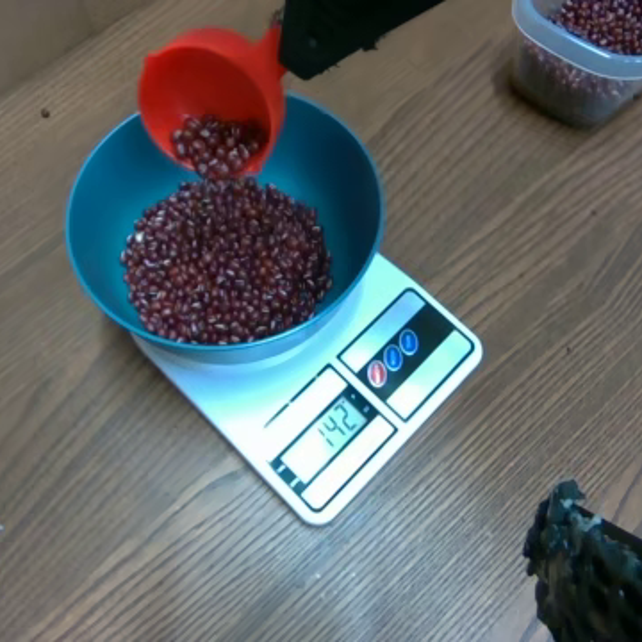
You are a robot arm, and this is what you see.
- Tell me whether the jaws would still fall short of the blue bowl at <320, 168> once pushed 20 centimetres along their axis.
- yes
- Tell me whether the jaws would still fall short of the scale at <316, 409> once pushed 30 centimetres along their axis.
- no
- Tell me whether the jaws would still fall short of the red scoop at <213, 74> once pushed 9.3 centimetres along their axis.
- yes
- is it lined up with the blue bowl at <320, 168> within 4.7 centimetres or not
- yes
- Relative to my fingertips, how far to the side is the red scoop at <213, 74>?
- left 0.021 metres
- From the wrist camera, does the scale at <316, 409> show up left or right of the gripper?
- right
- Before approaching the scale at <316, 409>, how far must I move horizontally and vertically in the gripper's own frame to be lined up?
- right 0.030 metres, then down 0.120 metres
